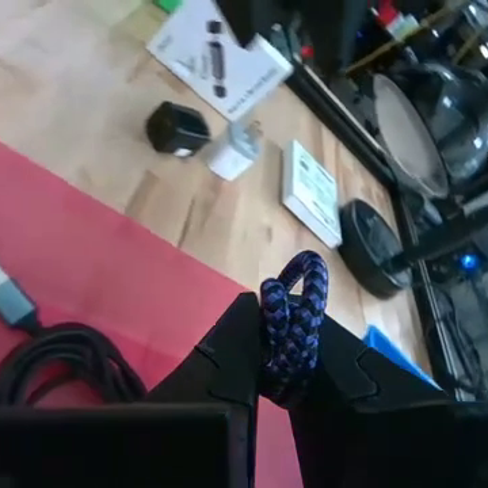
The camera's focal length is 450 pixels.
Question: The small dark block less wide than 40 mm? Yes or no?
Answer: no

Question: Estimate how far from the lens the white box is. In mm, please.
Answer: Maybe 425 mm.

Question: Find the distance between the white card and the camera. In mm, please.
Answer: 497 mm from the camera.

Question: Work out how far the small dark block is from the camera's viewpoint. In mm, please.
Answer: It's about 335 mm away.

